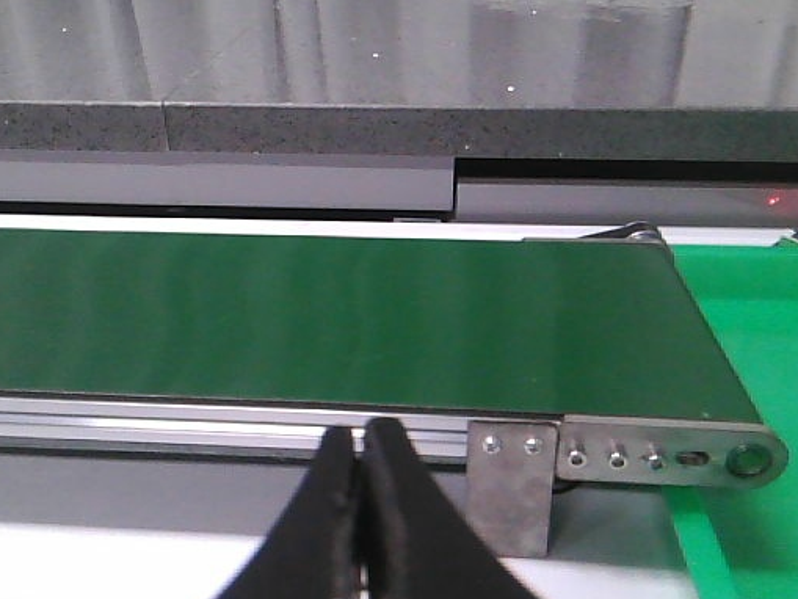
**In the photo, does the metal bracket located at [508, 457] appear to the left of the hand? True or false?**
false

**How much more must the gripper move forward for its fingers to be level with the metal bracket located at [508, 457]?**
0.156 meters

